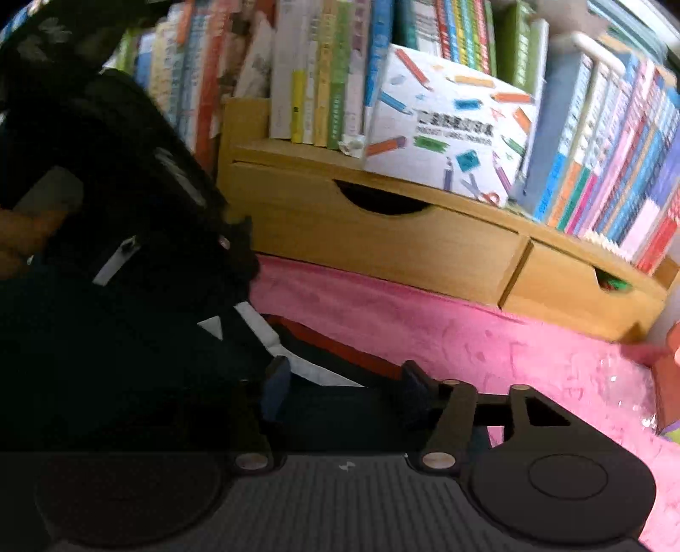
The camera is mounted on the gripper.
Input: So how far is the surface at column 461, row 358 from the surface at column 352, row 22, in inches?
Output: Roughly 11.0 in.
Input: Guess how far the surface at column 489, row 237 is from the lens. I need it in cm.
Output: It's about 23.7 cm away.
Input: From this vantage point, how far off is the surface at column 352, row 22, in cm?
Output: It's 21.2 cm away.
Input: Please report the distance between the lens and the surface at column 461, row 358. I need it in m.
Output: I'd estimate 0.205 m.
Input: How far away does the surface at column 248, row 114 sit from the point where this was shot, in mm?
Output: Roughly 236 mm from the viewpoint.
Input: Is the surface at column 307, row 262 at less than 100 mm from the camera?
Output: Nope.
